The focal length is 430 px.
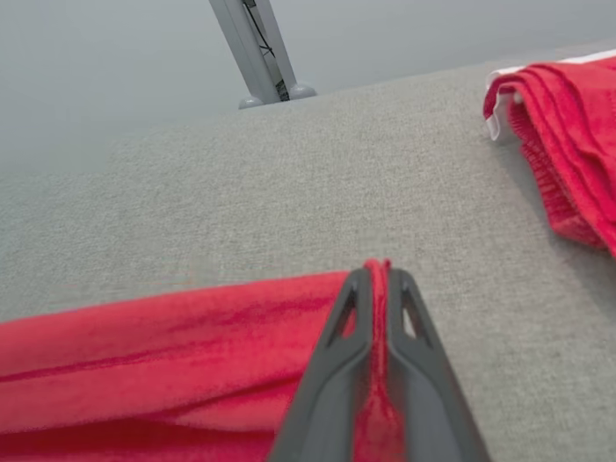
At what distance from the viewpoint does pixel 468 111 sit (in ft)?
0.843

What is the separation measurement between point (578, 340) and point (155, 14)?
0.631 metres

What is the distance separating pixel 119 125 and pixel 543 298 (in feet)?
2.290

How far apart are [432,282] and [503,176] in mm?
75

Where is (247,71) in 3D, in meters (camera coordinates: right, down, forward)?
(-0.082, -0.224, 0.644)

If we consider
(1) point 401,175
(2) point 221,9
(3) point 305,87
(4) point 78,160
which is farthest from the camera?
(3) point 305,87

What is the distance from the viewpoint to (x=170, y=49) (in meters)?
0.630

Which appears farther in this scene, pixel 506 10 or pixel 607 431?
pixel 506 10

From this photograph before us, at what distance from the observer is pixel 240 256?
215 millimetres

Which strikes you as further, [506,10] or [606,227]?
[506,10]

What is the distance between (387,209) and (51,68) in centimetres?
63.6

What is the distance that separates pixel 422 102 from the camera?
0.286 m

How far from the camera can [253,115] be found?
35.9cm

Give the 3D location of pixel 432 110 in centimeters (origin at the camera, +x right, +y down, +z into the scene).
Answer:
(8.0, -7.8, 27.2)

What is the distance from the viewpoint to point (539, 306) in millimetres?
145

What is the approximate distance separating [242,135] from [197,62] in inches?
14.47

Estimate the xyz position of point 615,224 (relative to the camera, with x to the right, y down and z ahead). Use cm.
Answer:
(10.2, -0.3, 12.9)

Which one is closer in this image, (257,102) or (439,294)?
(439,294)

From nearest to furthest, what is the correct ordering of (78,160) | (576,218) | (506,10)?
(576,218)
(78,160)
(506,10)

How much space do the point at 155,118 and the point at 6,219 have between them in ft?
1.328

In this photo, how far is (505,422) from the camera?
12.1 cm

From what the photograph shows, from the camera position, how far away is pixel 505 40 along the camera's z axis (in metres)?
0.560

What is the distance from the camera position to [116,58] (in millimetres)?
646
